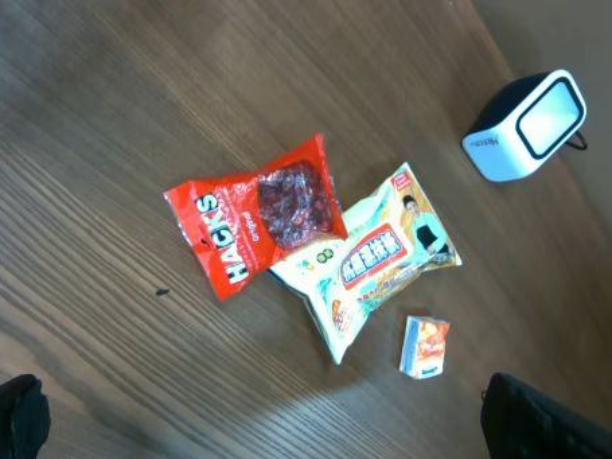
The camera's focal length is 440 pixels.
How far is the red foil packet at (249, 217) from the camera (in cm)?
44.0
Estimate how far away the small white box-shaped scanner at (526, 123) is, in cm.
55.4
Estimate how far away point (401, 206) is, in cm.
49.2
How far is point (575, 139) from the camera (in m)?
0.633
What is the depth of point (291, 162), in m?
0.425
